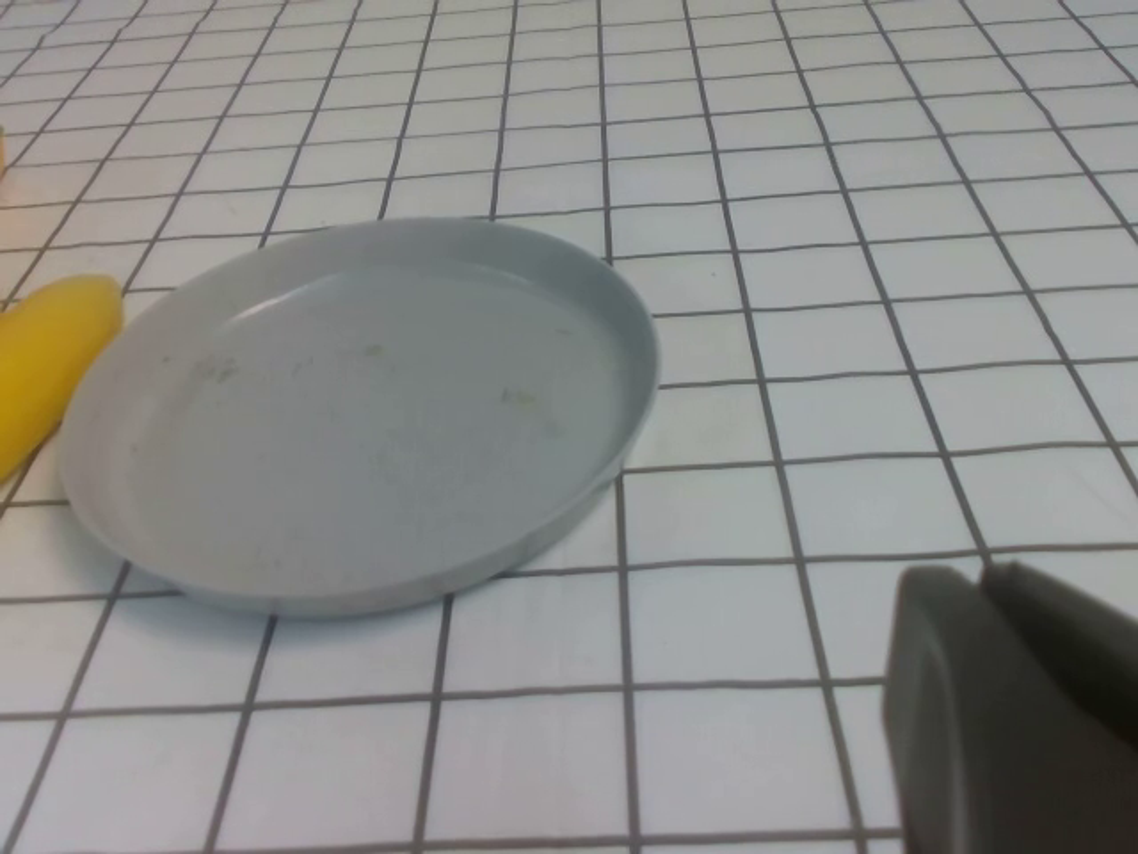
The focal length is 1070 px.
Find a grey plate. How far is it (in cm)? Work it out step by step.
Position in the image: (365, 418)
Opposite edges: (61, 479), (659, 359)
Size in the image = √((659 - 61)² + (479 - 359)²) = 610 px
Actual size ≈ 17.8 cm
Depth = focal length × actual size / size in the image = 1070 × 17.8 / 610 = 31.2 cm
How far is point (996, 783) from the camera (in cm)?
7.3
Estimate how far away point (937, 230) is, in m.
0.395
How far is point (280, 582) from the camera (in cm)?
28.7
